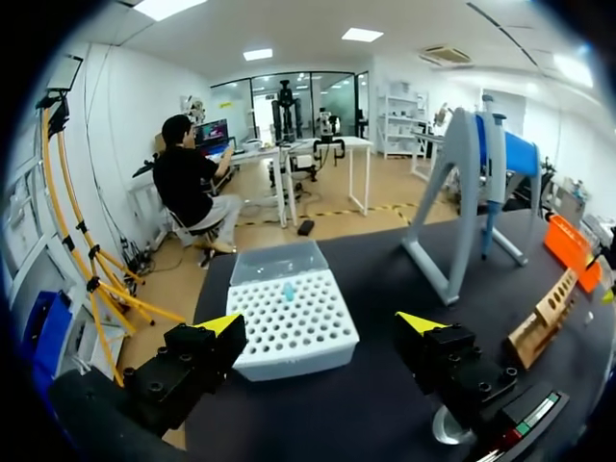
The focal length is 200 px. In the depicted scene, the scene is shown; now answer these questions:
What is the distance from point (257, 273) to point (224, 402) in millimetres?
204

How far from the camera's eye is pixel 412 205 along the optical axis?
218.9 cm

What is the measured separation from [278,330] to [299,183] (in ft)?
9.233

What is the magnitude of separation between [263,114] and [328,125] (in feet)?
14.215

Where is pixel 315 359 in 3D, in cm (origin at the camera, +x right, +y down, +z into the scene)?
(-0.3, 11.3, 17.3)

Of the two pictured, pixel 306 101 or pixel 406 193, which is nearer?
pixel 406 193

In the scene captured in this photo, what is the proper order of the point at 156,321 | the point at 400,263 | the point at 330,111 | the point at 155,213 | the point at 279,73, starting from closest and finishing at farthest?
1. the point at 400,263
2. the point at 156,321
3. the point at 155,213
4. the point at 279,73
5. the point at 330,111

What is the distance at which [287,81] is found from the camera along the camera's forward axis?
2292 mm

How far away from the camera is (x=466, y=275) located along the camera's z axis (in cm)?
30.4

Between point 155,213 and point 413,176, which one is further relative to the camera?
point 413,176

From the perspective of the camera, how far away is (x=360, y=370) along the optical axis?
0.202m

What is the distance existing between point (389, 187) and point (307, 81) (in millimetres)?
3999

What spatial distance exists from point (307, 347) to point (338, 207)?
2102mm

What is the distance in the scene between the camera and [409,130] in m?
3.858

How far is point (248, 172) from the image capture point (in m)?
3.596

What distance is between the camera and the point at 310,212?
214.2cm

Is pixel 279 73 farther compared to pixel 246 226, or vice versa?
pixel 279 73

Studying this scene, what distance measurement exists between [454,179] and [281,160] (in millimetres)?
2522

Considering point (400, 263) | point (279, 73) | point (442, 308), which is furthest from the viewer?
point (279, 73)

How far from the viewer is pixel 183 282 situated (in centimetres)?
134.7

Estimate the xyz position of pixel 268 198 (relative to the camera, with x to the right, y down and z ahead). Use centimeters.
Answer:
(-54.1, -45.6, 212.8)

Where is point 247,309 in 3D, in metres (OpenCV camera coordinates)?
(-0.075, 0.073, 0.202)

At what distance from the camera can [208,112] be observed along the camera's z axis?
3814mm
